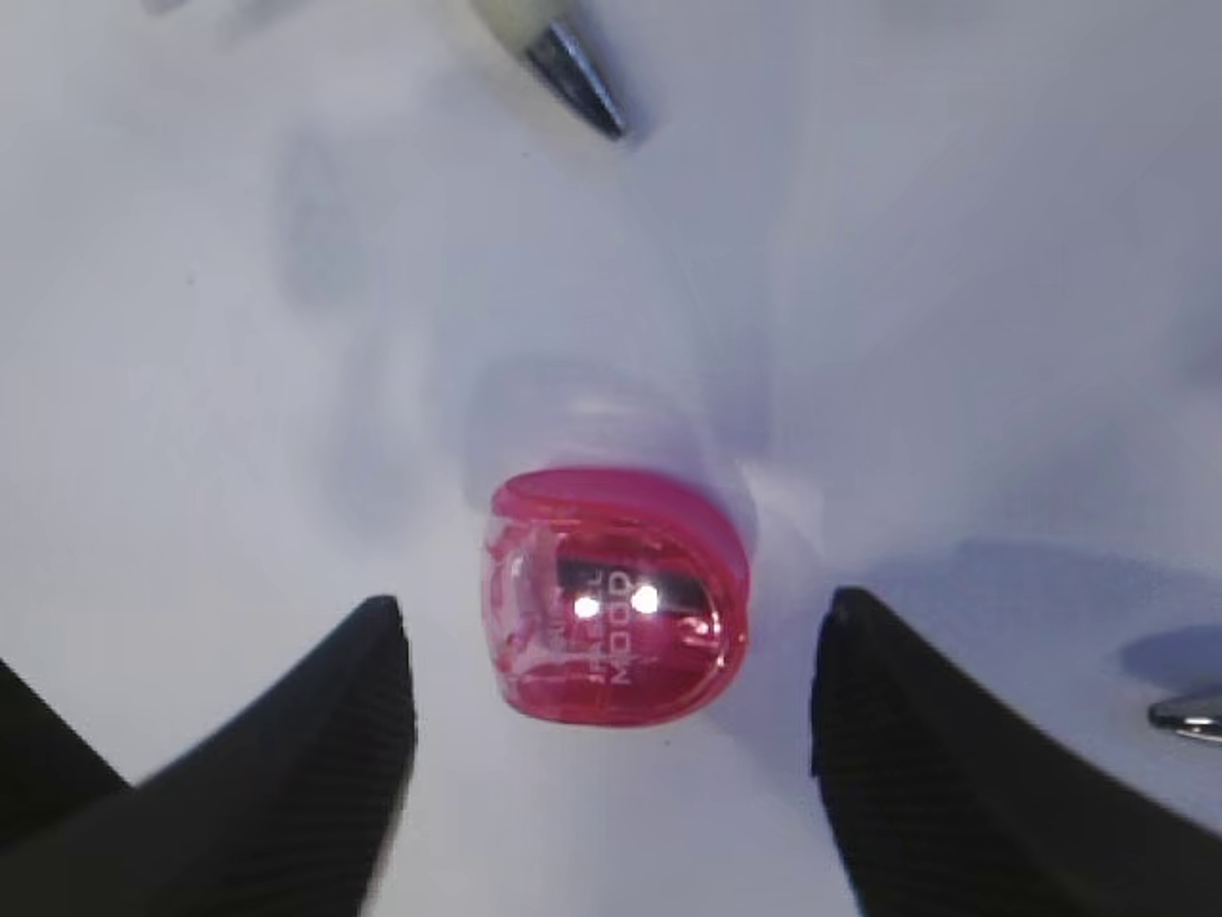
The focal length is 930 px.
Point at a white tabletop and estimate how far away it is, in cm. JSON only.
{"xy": [993, 289], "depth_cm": 13.3}
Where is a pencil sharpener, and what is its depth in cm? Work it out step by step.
Pixel: (615, 619)
Edge pixels: (484, 597), (749, 597)
Size in the image = 749 - 484 = 265 px
Actual size ≈ 4.0 cm
Depth = focal length × actual size / size in the image = 930 × 4.0 / 265 = 14.0 cm
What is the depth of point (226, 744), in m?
0.083
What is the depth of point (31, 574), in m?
0.174
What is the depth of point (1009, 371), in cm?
13.6
